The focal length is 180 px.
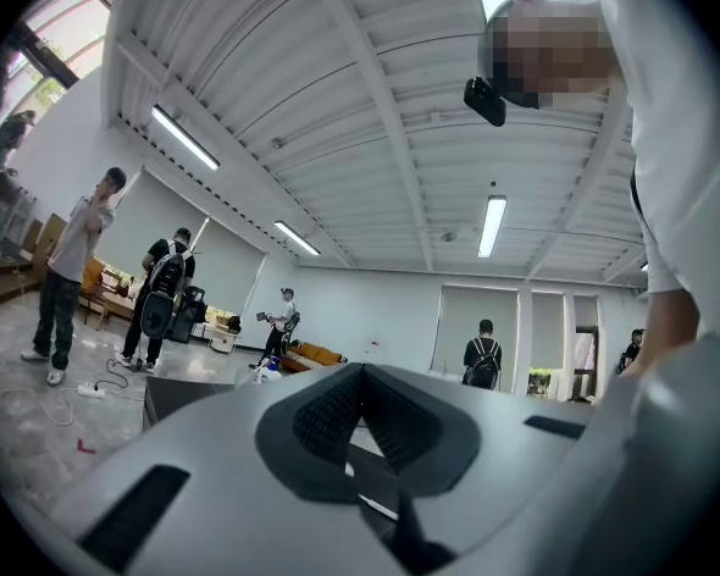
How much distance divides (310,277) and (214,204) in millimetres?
2955

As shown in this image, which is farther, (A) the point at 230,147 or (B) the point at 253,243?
(B) the point at 253,243

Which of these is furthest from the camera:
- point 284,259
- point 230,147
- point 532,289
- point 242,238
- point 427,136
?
point 284,259

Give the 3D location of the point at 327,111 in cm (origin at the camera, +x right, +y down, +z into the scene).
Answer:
(-30.7, -164.9, 129.0)

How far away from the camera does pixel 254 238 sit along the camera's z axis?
4105 millimetres

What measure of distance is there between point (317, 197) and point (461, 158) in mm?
2001

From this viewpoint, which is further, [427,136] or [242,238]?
[242,238]

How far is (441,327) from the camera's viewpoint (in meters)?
3.42

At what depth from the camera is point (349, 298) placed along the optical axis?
4305mm

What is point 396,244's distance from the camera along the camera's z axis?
3372mm

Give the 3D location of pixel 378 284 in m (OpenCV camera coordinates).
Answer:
(0.428, -0.068, 4.146)

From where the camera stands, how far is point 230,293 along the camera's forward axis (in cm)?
388.0

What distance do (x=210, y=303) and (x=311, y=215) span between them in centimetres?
303.4

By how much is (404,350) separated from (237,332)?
144.69 inches

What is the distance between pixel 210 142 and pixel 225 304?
3390 mm

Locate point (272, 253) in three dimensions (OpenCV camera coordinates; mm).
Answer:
(-2363, -925, 4659)

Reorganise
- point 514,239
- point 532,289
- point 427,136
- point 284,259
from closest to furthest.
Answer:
point 427,136 < point 514,239 < point 532,289 < point 284,259

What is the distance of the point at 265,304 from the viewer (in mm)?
4607

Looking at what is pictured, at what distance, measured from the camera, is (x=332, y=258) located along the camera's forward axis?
473.5 centimetres

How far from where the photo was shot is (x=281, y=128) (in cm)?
151.6

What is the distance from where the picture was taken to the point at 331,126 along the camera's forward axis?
1.44 metres

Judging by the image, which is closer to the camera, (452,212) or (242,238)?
(452,212)

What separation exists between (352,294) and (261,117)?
364.8 centimetres
